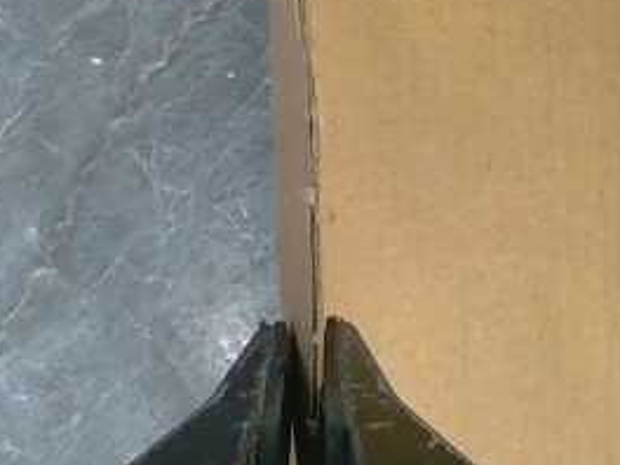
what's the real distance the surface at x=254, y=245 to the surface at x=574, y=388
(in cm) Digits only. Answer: 7.1
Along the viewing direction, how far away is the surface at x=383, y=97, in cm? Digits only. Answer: 17.2
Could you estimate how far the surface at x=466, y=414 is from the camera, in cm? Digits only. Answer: 17.7
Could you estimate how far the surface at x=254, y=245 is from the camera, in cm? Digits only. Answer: 19.6
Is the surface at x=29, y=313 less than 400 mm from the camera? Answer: yes
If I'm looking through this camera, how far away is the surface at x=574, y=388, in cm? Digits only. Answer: 18.2
